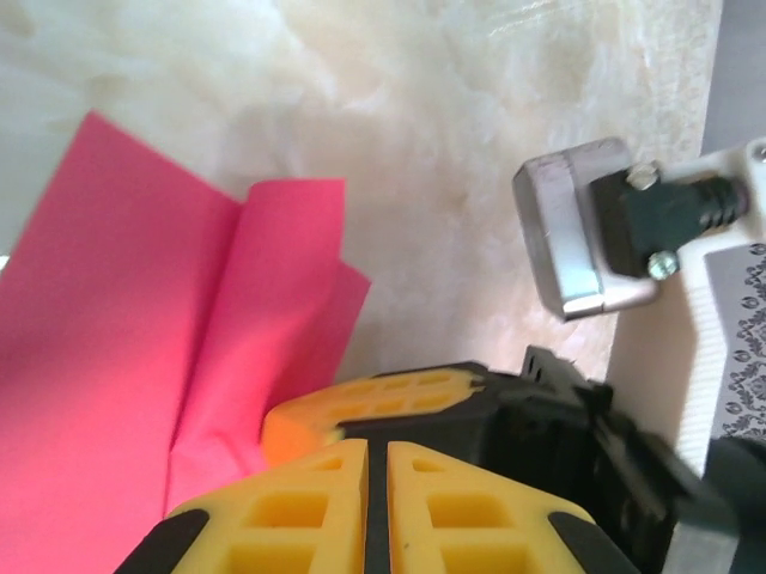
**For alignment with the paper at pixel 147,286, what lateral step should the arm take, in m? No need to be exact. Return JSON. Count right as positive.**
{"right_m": -0.06}

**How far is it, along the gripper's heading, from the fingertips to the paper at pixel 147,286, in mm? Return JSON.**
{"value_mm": 35}

